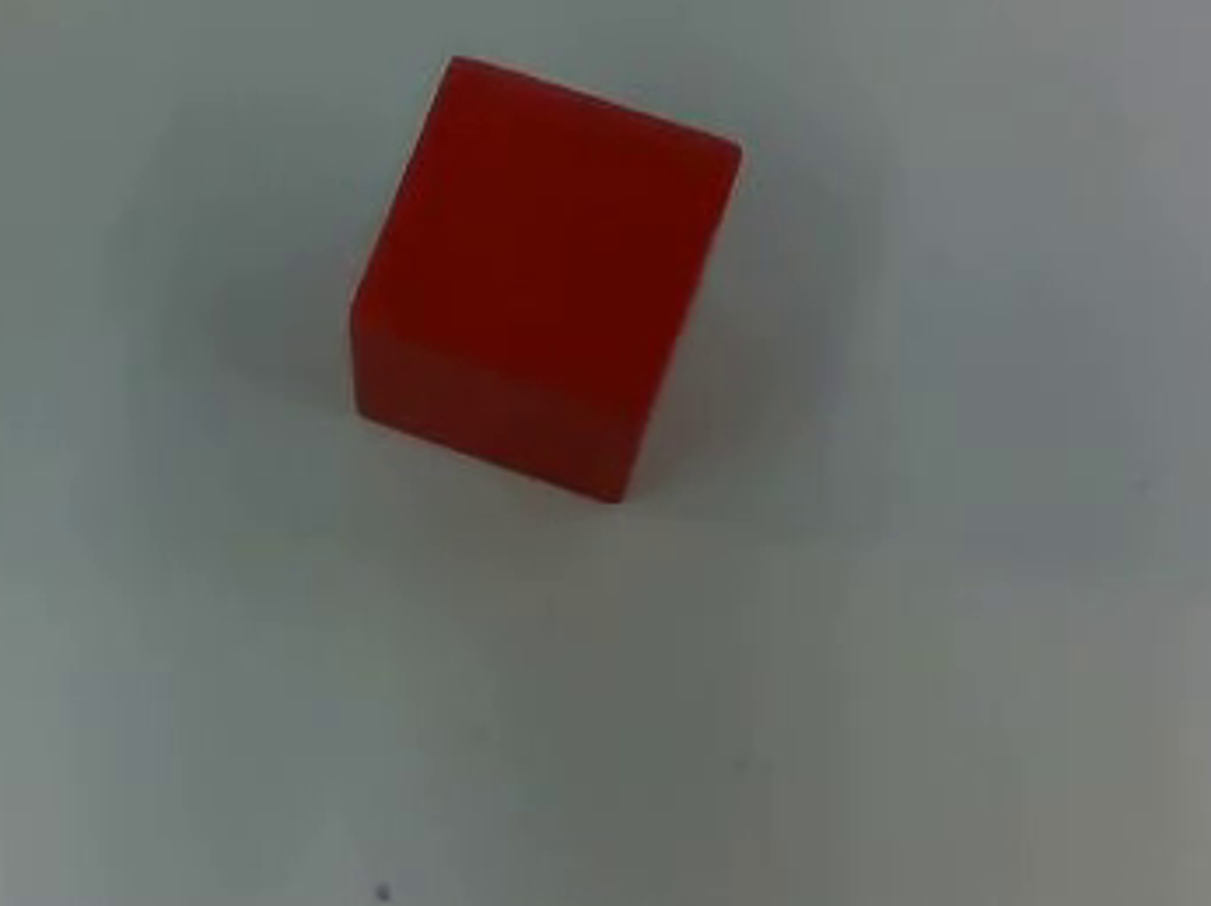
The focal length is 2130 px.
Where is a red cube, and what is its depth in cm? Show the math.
Pixel: (547, 278)
Edges: (468, 457), (596, 94)
Apparent size = sqrt((596 - 468)^2 + (457 - 94)^2) = 385 px
Physical size: about 6.5 cm
Depth = focal length * physical size / apparent size = 2130 * 6.5 / 385 = 36.0 cm
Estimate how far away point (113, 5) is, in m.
0.400
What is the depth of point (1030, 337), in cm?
37.7
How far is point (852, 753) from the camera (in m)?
0.358
